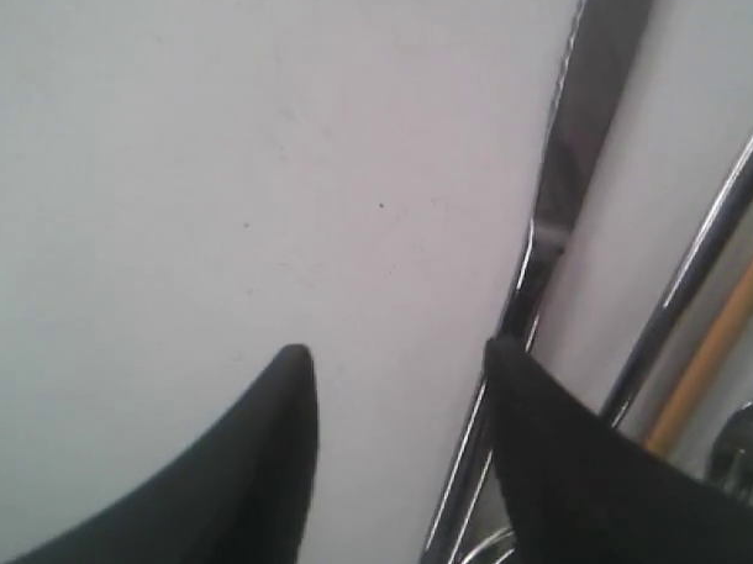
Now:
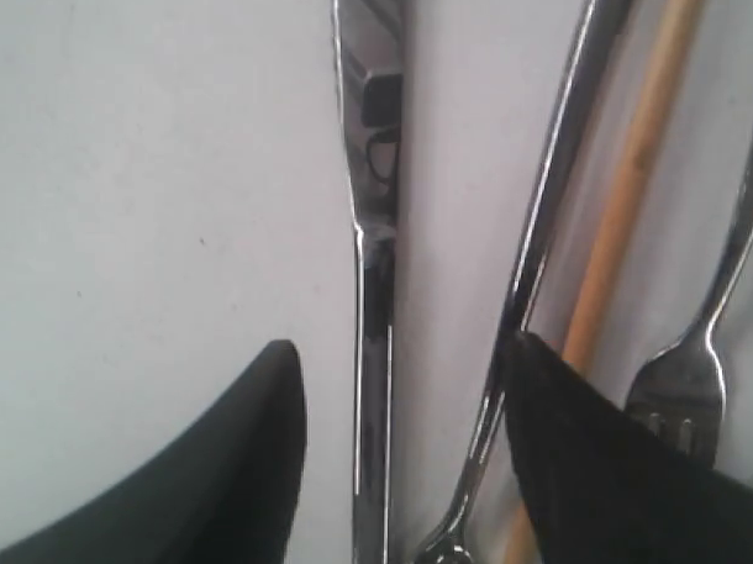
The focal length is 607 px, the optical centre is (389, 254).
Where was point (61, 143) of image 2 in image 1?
[267, 92]
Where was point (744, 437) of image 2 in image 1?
out of view
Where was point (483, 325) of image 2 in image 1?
[609, 351]
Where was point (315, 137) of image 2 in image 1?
[504, 148]
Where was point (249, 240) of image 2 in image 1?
[416, 223]
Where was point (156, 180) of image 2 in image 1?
[346, 148]
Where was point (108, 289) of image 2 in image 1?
[268, 235]
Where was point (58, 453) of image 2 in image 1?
[169, 378]
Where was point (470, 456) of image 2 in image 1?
hidden
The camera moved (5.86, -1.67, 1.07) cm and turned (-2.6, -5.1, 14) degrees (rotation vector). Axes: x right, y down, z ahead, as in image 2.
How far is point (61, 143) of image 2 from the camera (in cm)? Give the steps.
In image 1: (267, 92)
Lens distortion: small
Corrected for the turn = (267, 92) rotated by (2.6, 5.1, -14) degrees = (282, 93)
Parallax in x = 282 - 61 = 221 px
Pixels from centre = 282 - 389 = -107 px
Depth = (focal length · move right - pixels from centre · move ahead) / parallax = (607 · 5.86 - (-107) · 1.07) / 221 = (3557.02 - (-114.49)) / 221 = 3671.51 / 221 = 16.6 cm
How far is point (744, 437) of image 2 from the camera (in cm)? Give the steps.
In image 1: out of view, so can't triangulate
Depth by eye ≈ 15.8 cm
